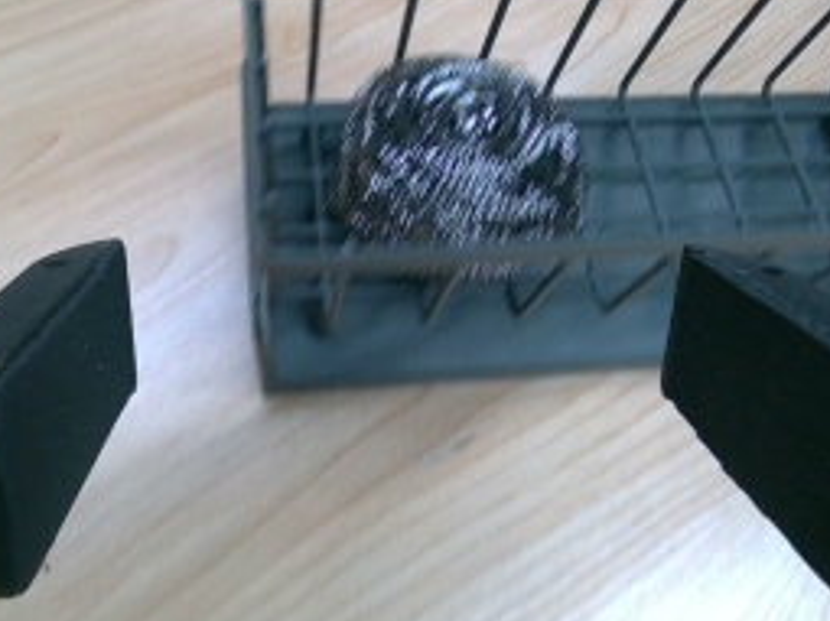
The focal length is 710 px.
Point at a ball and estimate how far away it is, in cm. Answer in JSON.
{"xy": [463, 157], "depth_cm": 18.1}
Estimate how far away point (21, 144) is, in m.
0.27
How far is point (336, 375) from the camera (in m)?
0.23
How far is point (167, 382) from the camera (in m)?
0.23
